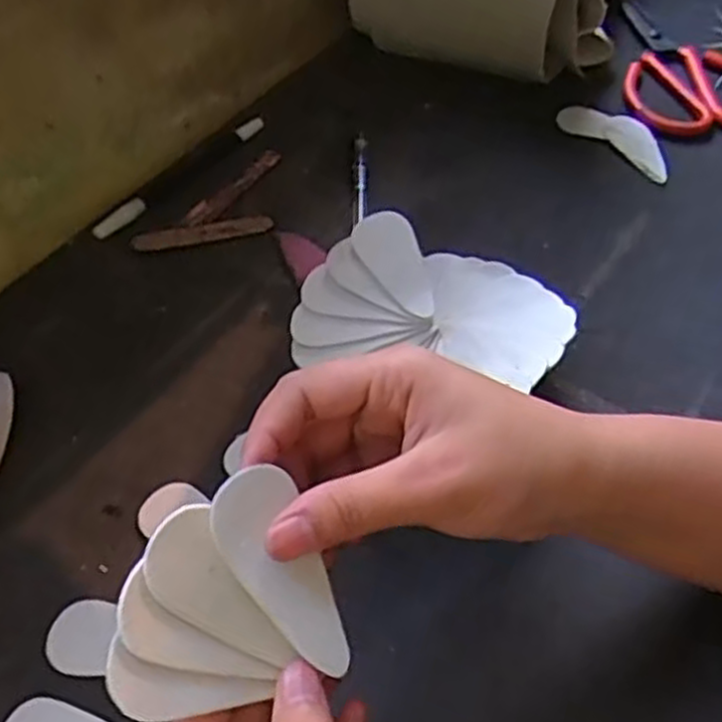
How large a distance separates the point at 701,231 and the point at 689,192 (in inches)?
1.48

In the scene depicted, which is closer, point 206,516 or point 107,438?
point 206,516

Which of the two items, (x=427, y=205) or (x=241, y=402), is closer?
(x=241, y=402)

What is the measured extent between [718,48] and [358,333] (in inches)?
15.87

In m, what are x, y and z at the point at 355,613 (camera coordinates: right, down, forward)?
(-0.002, 0.113, 0.346)

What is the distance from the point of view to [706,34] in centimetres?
59.0

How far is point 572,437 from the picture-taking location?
26.1 cm

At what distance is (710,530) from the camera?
0.933ft

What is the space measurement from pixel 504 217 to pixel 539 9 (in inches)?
6.11

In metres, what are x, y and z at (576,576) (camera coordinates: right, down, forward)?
(0.098, 0.098, 0.352)

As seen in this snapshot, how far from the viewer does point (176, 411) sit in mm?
421

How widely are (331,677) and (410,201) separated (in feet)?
1.128

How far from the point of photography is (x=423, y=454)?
24.5cm

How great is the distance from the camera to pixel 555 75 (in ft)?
1.875

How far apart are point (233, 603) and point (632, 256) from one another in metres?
0.343

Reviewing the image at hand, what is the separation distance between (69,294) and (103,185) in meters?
0.084

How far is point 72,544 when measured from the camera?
0.373 meters

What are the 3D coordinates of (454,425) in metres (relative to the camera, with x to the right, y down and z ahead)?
(0.030, 0.021, 0.249)

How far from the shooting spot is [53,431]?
414mm

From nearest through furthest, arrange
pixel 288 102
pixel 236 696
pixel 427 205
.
pixel 236 696 < pixel 427 205 < pixel 288 102

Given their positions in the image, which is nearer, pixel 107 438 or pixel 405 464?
pixel 405 464

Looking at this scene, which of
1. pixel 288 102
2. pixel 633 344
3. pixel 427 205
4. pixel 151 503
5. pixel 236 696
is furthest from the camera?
pixel 288 102

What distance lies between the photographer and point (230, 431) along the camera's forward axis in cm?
40.8
